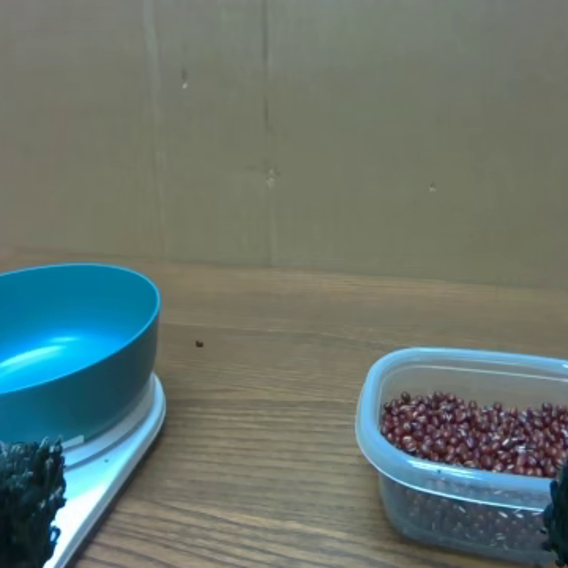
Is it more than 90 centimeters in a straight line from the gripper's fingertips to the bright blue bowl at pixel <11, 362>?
No
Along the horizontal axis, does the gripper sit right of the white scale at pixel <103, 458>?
Yes
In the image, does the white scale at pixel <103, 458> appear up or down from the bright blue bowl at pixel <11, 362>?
down
